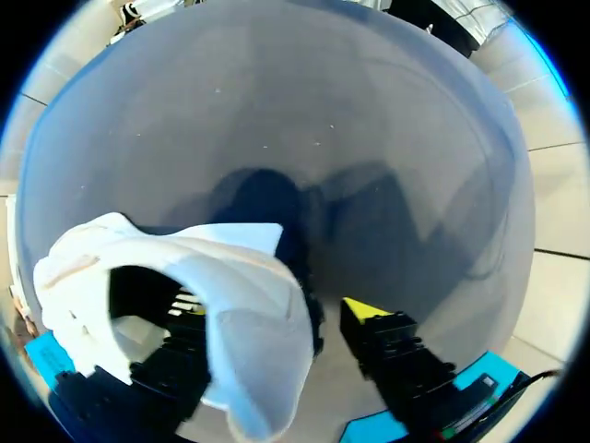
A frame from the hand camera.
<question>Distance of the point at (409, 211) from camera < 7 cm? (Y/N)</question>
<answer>N</answer>
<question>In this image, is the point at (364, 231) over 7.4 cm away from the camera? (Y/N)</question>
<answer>Y</answer>
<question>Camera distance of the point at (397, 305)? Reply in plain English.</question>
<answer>Around 15.4 cm.</answer>
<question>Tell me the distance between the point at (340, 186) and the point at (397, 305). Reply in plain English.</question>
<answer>12.2 cm or so.</answer>
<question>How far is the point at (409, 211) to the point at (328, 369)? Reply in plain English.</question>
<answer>~16.9 cm</answer>
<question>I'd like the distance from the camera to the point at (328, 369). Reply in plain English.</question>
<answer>Looks like 15.3 cm.</answer>
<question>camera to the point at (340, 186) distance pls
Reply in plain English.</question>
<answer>The point at (340, 186) sits about 14.5 cm away.</answer>
